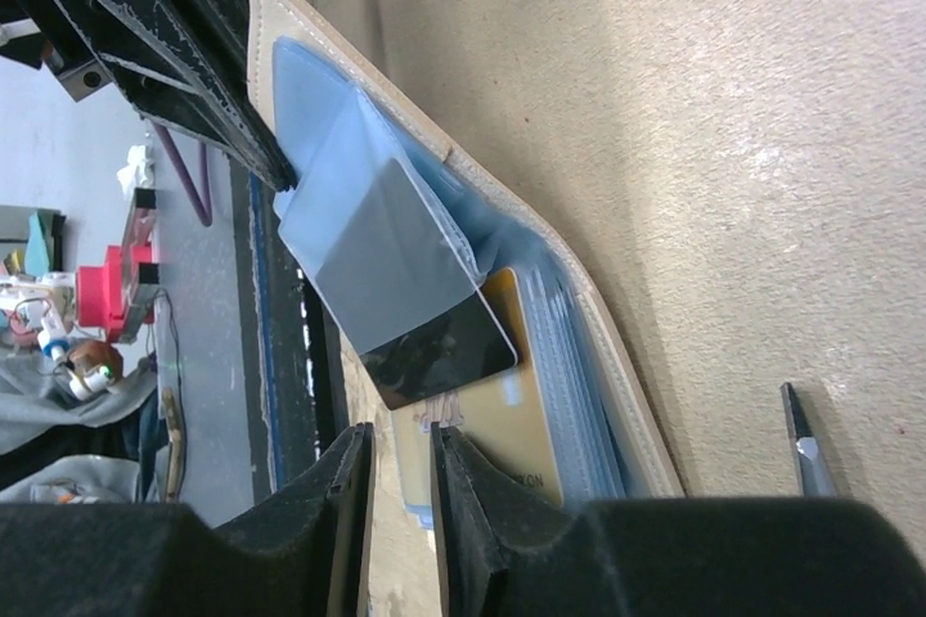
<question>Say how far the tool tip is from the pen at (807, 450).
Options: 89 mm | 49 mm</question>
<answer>89 mm</answer>
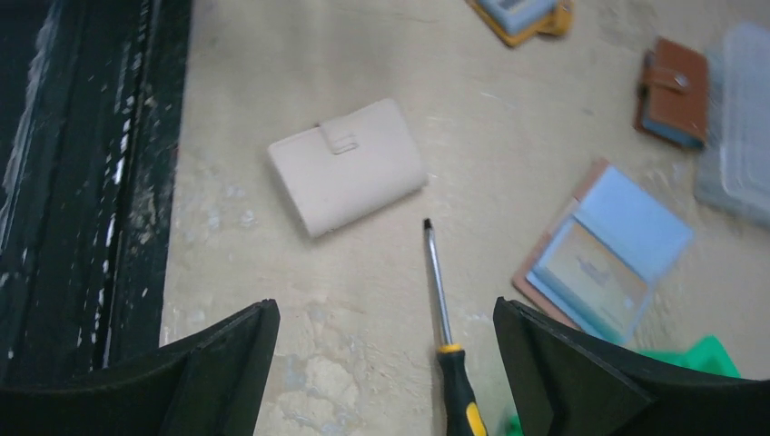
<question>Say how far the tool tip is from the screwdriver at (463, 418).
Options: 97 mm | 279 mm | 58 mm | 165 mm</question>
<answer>165 mm</answer>
